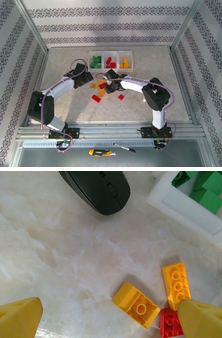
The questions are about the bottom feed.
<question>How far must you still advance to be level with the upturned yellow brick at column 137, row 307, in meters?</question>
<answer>~0.053 m</answer>
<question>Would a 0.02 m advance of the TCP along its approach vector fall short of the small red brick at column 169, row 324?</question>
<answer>yep</answer>
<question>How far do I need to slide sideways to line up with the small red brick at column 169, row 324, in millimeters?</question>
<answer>right by 79 mm</answer>
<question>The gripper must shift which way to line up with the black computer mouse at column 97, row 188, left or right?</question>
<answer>left</answer>
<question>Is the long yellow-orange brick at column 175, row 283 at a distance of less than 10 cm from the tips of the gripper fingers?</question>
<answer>nope</answer>
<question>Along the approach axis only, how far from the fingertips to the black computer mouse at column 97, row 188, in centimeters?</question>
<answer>~9.7 cm</answer>
